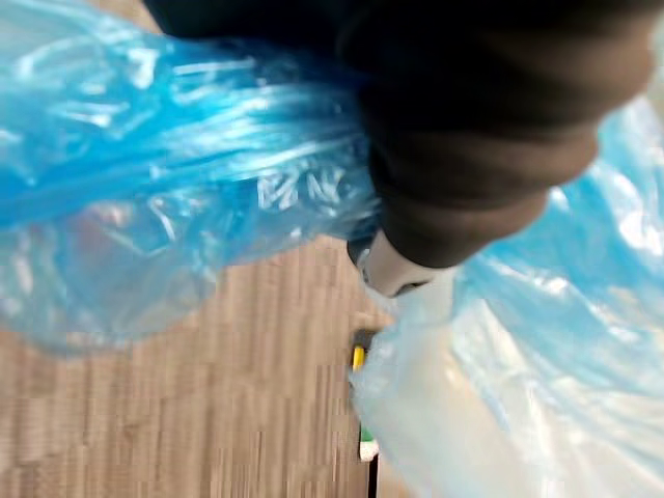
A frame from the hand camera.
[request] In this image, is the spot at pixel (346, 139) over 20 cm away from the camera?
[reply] No
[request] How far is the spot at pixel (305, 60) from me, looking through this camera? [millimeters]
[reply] About 77 mm
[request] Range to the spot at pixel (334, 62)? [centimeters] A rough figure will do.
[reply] About 8 cm
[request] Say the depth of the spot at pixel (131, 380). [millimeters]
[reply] About 667 mm
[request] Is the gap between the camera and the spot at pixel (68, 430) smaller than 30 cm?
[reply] No
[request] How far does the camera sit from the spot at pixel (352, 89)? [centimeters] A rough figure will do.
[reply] About 8 cm
